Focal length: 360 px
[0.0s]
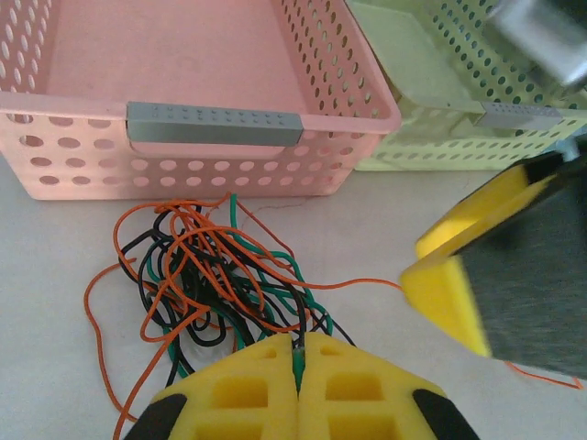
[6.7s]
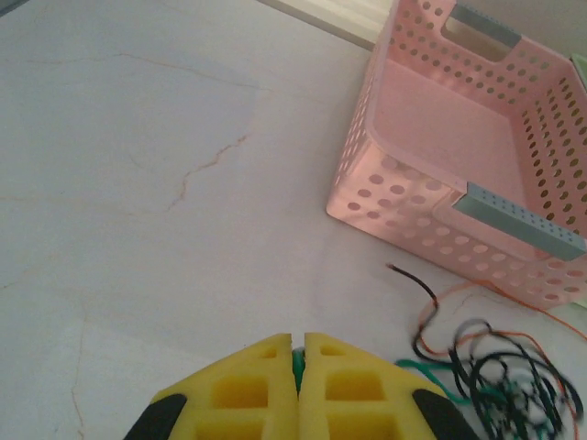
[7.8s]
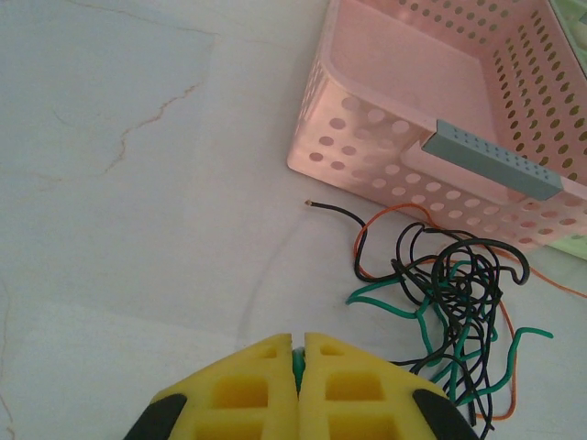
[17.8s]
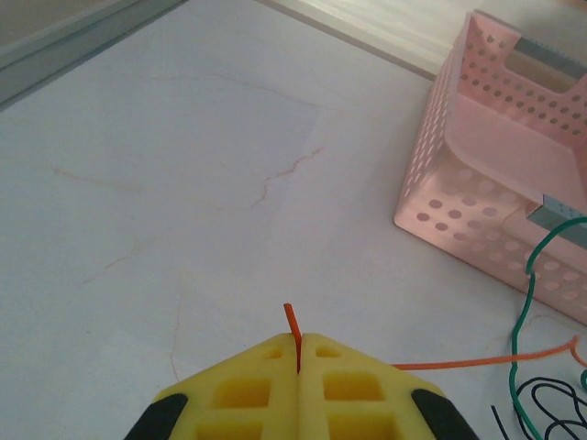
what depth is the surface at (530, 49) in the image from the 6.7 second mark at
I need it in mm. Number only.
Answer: 382
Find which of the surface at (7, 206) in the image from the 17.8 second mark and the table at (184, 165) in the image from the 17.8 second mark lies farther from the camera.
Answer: table at (184, 165) in the image from the 17.8 second mark
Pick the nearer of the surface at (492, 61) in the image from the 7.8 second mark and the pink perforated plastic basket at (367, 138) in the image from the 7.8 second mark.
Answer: pink perforated plastic basket at (367, 138) in the image from the 7.8 second mark
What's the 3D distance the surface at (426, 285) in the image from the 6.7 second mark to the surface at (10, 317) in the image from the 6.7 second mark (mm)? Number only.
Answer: 243
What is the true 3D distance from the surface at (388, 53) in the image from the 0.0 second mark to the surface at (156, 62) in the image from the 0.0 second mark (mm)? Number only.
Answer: 249
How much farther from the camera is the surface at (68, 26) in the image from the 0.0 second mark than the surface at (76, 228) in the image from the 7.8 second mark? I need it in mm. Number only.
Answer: 101
